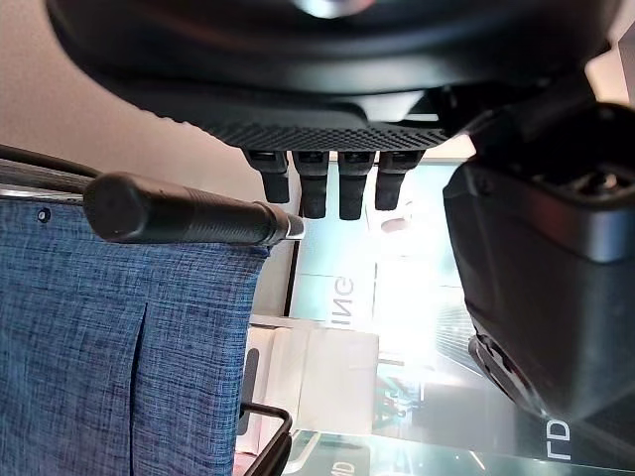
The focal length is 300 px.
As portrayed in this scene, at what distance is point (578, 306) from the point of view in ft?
0.205

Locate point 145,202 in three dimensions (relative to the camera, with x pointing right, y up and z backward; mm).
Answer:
(-66, 17, -106)

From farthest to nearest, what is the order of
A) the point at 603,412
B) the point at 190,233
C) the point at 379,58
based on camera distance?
1. the point at 190,233
2. the point at 603,412
3. the point at 379,58

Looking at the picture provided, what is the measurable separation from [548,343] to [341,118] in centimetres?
7.0

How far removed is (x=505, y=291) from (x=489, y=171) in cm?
3.1

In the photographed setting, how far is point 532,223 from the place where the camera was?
0.205ft

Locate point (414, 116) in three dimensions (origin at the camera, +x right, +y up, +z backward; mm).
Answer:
(17, 27, -61)

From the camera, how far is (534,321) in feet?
0.236

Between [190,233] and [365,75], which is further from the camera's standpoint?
[190,233]

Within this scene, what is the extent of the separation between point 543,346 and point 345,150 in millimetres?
68

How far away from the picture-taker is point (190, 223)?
0.389 ft

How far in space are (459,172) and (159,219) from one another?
3.94 inches

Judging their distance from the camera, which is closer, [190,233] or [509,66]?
[509,66]

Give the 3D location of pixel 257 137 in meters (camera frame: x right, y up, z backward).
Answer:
(-0.018, 0.028, -0.074)

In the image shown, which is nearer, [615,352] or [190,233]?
[615,352]

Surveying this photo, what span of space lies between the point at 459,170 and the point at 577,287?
0.113 feet

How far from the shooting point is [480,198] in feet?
0.227

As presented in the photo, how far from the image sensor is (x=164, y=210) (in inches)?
4.31

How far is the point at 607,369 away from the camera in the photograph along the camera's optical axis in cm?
6.4

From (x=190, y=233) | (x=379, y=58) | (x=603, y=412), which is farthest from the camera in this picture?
(x=190, y=233)

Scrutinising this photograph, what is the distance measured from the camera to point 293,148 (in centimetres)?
7.9

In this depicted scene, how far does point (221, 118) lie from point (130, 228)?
0.067 meters

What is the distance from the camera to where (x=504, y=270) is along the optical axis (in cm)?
7.3
